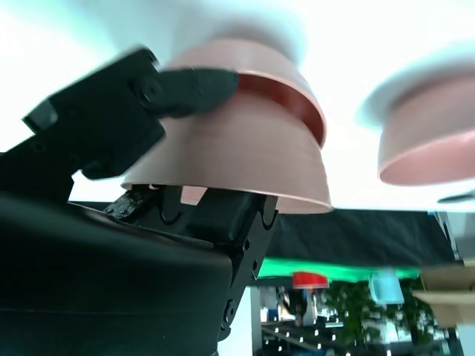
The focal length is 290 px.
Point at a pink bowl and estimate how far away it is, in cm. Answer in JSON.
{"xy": [427, 139], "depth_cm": 18.9}
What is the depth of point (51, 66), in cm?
21.0
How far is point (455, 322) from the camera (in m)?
1.658
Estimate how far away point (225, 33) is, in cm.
18.7
